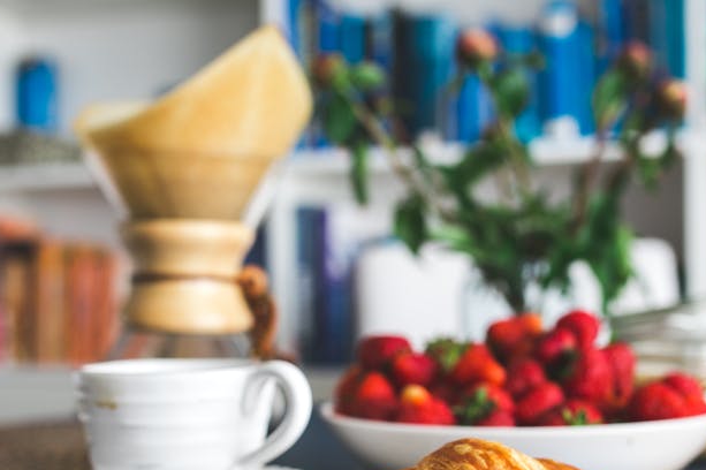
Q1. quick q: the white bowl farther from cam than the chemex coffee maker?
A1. no

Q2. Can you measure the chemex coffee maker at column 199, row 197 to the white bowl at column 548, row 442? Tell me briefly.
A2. 30.9 centimeters

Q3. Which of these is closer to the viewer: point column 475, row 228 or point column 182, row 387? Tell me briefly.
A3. Looks like point column 182, row 387.

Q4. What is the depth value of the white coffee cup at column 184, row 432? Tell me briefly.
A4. Roughly 71.3 centimeters from the viewpoint.

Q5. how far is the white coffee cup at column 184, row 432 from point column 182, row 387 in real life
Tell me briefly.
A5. Looks like 2.2 centimeters.

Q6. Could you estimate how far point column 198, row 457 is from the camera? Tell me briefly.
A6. Somewhere near 71.9 centimeters.

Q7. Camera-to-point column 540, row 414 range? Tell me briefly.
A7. It's about 80.2 centimeters away.

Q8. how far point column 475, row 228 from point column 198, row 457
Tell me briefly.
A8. Just about 44.0 centimeters.

